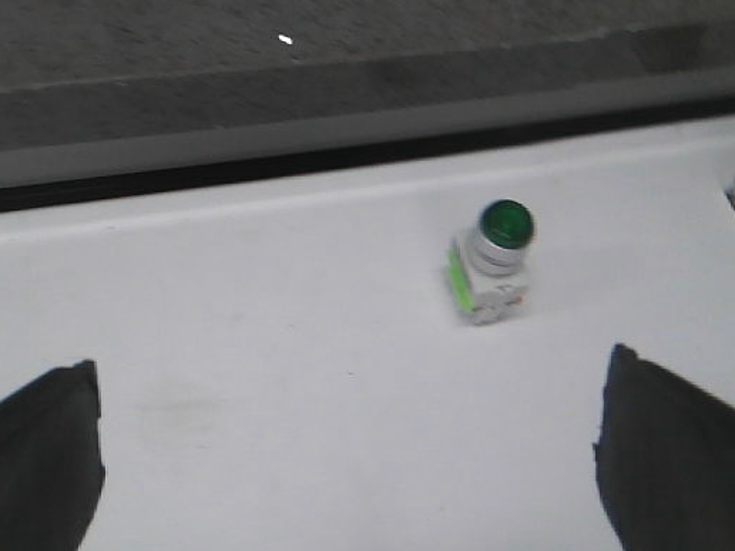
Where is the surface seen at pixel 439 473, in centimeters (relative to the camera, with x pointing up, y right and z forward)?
(-9.5, 3.4, 34.1)

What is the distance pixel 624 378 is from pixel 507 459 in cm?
26.7

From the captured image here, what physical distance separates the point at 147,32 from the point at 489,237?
0.613 ft

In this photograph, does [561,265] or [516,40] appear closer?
[516,40]

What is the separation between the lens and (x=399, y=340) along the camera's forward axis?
0.372 meters

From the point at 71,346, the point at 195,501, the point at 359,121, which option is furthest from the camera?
the point at 359,121

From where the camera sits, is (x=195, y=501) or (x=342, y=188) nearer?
(x=195, y=501)

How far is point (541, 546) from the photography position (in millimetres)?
331

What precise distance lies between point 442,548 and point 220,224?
0.668 ft

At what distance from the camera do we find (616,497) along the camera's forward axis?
0.312 ft

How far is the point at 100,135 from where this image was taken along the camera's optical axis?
13.12 inches

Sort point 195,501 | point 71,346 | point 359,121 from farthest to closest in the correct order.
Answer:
point 359,121 > point 71,346 > point 195,501

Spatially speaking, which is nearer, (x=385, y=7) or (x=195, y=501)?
(x=195, y=501)

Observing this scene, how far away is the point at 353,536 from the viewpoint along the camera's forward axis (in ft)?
1.056

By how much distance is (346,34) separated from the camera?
34.2 cm

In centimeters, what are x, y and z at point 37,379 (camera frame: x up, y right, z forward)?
(-1.3, -4.2, 9.0)

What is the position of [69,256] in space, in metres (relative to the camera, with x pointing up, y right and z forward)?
(0.010, -0.158, 0.369)

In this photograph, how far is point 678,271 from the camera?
1.371 feet

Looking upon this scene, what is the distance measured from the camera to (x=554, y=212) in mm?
428

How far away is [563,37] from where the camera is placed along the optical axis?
1.187 ft

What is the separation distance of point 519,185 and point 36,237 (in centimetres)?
28.1

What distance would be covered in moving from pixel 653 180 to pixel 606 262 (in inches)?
3.01

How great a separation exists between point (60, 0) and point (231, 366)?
0.195 m
